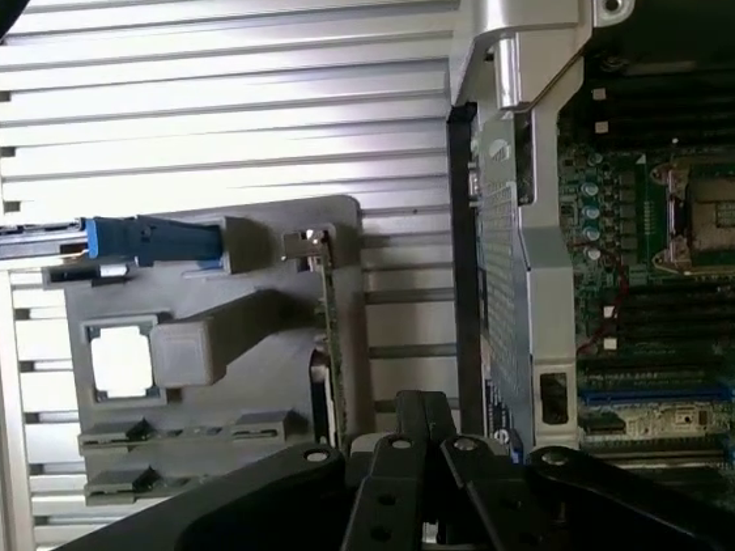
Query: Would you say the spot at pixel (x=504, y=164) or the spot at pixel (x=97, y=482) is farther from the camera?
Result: The spot at pixel (x=97, y=482)
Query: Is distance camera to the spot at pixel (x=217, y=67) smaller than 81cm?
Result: Yes
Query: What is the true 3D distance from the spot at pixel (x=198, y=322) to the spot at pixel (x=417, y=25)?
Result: Roughly 25.2cm
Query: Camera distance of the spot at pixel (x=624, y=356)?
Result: Roughly 33.4cm
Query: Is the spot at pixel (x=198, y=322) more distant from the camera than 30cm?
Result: No
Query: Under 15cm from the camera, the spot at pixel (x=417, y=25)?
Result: No
